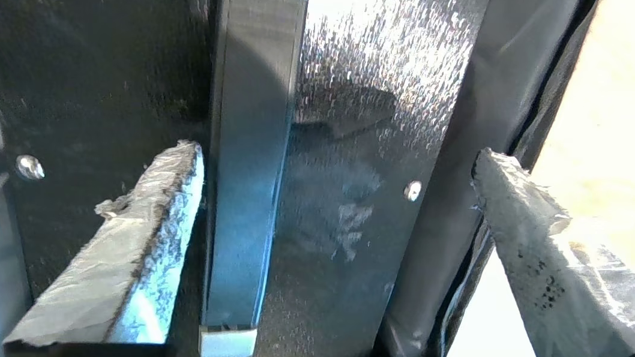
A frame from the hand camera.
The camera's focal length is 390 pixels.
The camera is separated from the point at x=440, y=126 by 161 mm.
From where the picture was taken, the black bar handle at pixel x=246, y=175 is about 125 mm away.
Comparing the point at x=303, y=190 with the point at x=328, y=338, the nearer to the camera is the point at x=303, y=190.
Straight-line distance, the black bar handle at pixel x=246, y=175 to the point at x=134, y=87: 44 mm.
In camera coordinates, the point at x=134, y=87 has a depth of 119 mm.
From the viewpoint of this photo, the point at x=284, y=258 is 172 mm away.
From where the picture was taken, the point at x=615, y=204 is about 409 mm away.
